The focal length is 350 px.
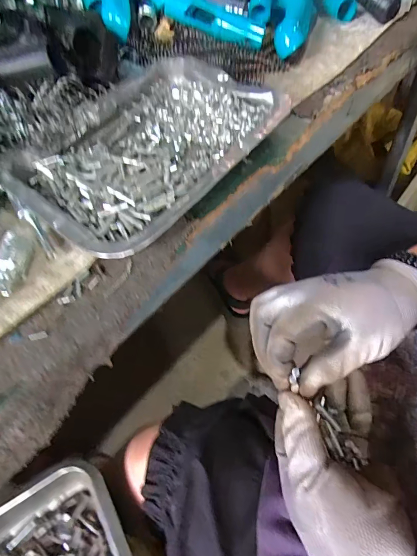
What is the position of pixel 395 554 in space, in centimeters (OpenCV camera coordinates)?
(11.5, 17.0, 19.8)

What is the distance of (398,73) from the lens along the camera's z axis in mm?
488

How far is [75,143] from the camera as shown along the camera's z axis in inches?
14.90

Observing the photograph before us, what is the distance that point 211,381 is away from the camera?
0.806 m

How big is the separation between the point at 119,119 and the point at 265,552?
44.0cm

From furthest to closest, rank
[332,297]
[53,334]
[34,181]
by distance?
[34,181] > [53,334] > [332,297]

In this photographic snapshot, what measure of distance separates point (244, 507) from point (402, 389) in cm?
19.6

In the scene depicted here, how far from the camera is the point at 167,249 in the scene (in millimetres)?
304

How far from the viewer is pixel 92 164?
0.343 meters

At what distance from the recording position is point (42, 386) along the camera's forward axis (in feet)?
0.837

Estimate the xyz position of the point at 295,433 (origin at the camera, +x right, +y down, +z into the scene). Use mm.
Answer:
(61, 110, 236)

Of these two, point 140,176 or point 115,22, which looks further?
point 115,22

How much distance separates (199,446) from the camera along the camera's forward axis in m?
0.311

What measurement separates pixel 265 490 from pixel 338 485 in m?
0.093

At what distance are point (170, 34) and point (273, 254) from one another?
1.181ft

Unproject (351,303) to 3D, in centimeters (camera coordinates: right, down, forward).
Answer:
(10.2, 1.8, 23.9)

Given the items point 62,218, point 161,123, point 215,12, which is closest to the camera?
point 62,218

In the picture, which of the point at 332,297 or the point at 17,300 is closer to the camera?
the point at 332,297

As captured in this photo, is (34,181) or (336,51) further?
(336,51)

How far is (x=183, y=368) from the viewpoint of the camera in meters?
0.815

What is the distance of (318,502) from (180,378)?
60.9 cm

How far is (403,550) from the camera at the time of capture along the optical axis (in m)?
0.201

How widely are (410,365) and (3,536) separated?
1.470 ft
